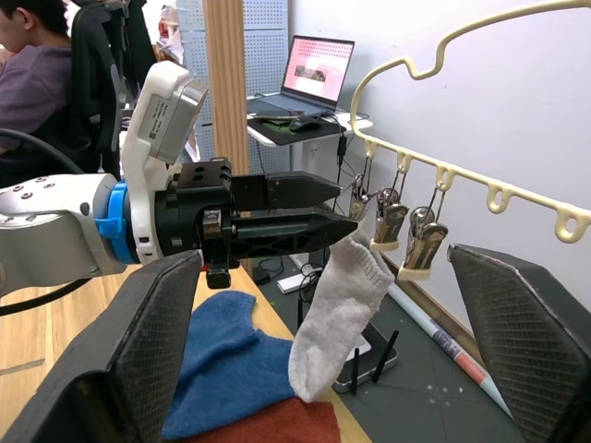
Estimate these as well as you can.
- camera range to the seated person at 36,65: 95.2 cm
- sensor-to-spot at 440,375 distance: 101.7 cm
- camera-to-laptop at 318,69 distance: 127.1 cm
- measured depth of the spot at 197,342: 37.2 cm
